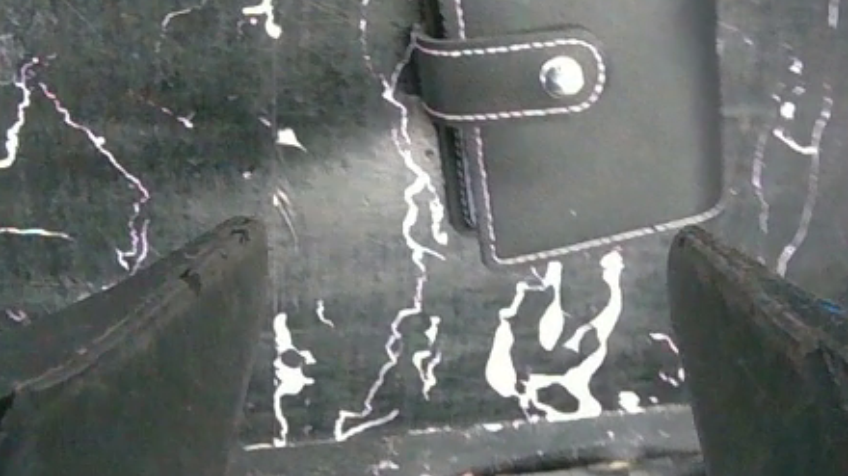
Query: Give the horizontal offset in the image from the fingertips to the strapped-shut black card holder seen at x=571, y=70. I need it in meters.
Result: Something like 0.025 m right.
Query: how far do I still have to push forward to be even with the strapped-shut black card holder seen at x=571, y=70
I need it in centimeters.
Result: Around 5.7 cm forward.
